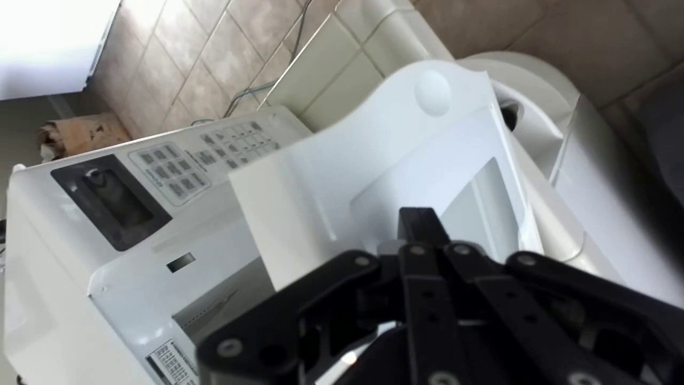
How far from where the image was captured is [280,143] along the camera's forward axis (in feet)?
1.441

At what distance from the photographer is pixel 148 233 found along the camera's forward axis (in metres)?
0.298

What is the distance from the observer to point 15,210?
0.287 metres

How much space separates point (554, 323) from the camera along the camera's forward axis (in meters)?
0.087

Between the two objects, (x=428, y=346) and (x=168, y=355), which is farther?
(x=168, y=355)

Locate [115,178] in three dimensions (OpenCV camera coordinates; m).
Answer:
(-0.180, -0.012, 0.308)

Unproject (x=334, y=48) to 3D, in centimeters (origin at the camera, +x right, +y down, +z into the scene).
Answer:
(-1.0, -16.5, 44.6)

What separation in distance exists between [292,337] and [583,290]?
0.258 feet

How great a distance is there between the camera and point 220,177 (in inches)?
14.31

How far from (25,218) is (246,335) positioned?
0.283 meters

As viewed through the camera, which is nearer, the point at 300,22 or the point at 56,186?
the point at 56,186

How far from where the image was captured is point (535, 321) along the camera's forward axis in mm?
88

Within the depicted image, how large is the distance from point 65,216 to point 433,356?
0.952ft

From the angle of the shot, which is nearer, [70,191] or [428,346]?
[428,346]

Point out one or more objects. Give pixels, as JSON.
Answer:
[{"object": "door", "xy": [396, 128]}]

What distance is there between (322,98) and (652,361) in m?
0.427

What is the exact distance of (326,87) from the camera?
469 mm

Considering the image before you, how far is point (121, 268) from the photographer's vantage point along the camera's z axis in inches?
10.93
